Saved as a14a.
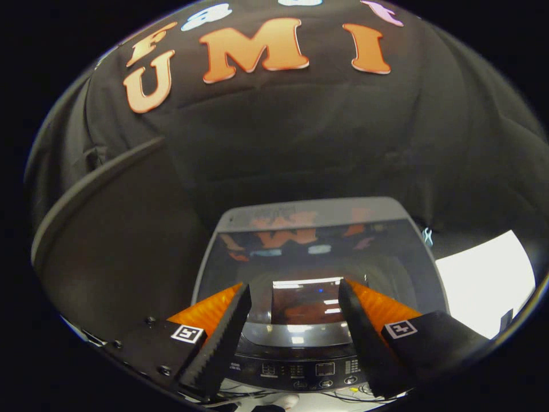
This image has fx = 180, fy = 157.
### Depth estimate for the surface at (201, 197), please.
813 mm

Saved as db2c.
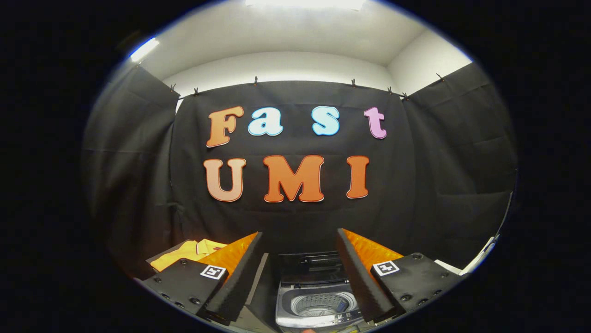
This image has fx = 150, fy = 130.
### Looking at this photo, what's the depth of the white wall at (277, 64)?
1192 mm

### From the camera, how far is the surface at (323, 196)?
945 mm

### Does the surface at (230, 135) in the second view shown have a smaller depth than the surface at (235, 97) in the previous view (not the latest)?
nope

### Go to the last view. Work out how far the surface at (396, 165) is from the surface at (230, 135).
1272 mm

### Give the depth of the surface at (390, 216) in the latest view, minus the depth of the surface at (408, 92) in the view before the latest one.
517 mm

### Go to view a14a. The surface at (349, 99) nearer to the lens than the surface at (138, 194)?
nope

